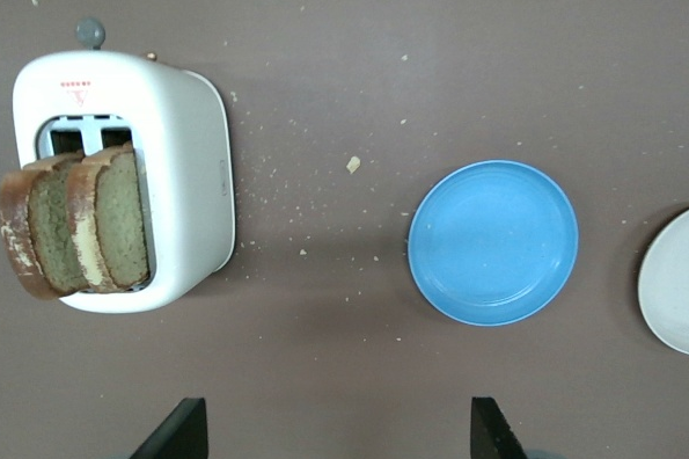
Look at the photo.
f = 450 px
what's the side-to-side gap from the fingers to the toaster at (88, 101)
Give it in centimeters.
Measured sideways from the fingers, the position of the toaster at (88, 101) is 21.4 cm to the left.
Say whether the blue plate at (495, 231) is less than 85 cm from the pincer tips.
Yep
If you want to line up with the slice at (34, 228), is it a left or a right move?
For alignment with the slice at (34, 228), the direction of travel is left.
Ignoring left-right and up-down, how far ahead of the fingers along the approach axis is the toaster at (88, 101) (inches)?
Along where the gripper points, the separation between its tips and the toaster at (88, 101) is 8.1 in.
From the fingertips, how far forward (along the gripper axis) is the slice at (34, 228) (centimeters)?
For the fingertips to be even with the slice at (34, 228), the arm must advance 15.2 cm.
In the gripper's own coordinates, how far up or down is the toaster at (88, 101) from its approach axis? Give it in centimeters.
The TCP, moving up or down in the tool frame to center on the toaster at (88, 101), needs to go 15.3 cm up.
